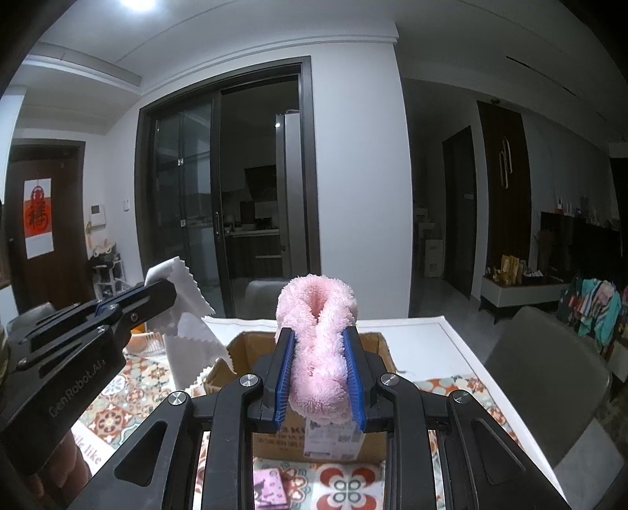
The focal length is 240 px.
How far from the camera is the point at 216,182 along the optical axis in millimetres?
1542

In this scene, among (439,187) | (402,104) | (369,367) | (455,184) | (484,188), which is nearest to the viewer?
(369,367)

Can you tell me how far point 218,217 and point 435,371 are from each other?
1621mm

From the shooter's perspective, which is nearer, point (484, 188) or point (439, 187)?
point (484, 188)

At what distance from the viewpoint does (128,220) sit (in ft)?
5.254

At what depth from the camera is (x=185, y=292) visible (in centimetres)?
13.6

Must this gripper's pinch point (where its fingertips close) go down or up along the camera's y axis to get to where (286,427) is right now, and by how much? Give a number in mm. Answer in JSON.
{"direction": "down", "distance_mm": 149}

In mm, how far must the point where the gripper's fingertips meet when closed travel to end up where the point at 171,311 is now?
93

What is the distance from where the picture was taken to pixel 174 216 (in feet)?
5.498

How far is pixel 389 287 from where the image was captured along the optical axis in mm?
1508

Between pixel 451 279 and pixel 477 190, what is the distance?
1.387 m

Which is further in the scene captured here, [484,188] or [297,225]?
[484,188]

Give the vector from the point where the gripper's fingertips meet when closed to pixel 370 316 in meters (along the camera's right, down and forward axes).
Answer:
(0.349, 0.267, 1.440)

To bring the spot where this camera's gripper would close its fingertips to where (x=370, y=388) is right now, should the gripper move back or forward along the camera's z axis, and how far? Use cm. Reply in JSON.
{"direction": "back", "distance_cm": 5.8}

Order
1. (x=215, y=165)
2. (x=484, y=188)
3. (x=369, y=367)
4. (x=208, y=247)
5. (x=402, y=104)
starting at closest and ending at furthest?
(x=369, y=367) → (x=402, y=104) → (x=215, y=165) → (x=208, y=247) → (x=484, y=188)

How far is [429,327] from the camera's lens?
25.10 inches

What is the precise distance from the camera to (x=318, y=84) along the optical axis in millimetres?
1222

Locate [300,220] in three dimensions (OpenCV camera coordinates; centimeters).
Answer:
(-11.1, -32.9, 158.3)

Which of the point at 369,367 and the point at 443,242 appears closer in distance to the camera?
the point at 369,367

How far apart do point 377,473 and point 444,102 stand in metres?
3.230

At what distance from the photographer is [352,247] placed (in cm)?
146.9

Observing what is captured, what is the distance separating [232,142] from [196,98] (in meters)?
1.995

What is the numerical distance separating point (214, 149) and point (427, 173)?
9.929 feet

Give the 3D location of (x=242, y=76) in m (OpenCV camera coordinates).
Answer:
(-0.538, -1.392, 1.264)

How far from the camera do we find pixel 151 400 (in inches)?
14.24

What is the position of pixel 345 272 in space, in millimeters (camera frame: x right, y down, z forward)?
(178, 11, 1512)

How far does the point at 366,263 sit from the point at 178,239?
146.1 centimetres
